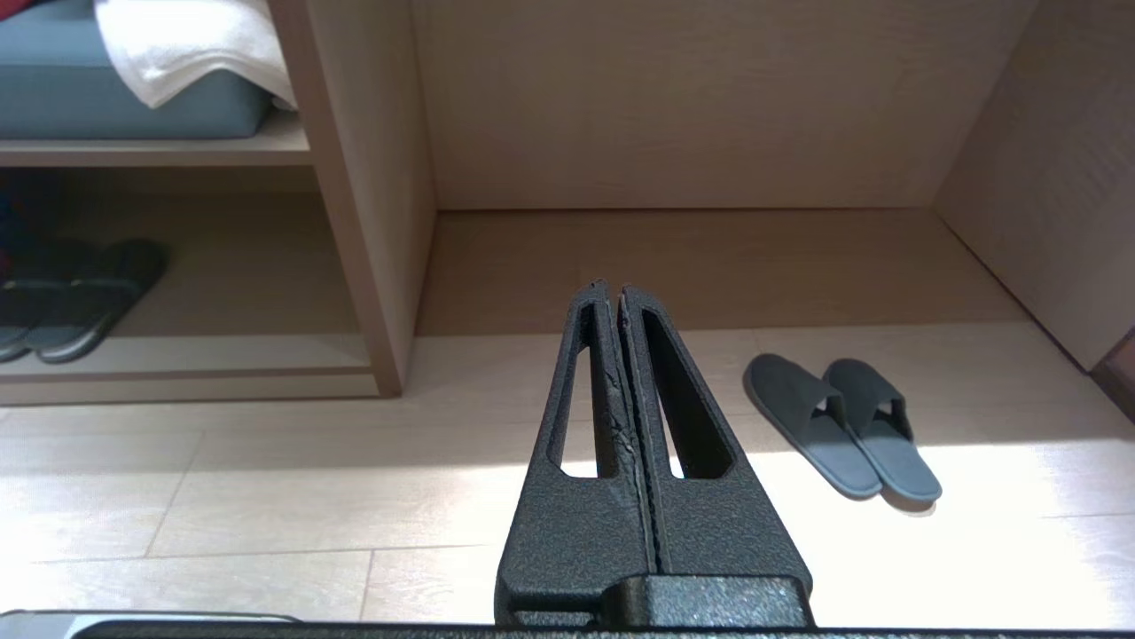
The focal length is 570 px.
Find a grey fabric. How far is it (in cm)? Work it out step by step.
Pixel: (786, 391)
Endpoints: (757, 358), (881, 485)
Size in pixels = √((881 − 757)² + (485 − 358)²) = 177 px
Real size ≈ 26.1 cm
Distance from the camera = focal length × real size ÷ size in pixels = 570 × 26.1 ÷ 177 = 84.1 cm
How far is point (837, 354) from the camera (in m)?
1.010
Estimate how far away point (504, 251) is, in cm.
119.1
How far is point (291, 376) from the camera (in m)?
0.867
